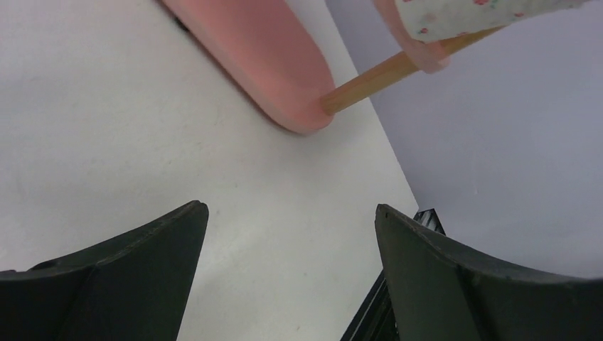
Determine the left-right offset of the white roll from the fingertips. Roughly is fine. right: 12 cm
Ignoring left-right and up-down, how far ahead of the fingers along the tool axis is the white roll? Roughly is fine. roughly 18 cm
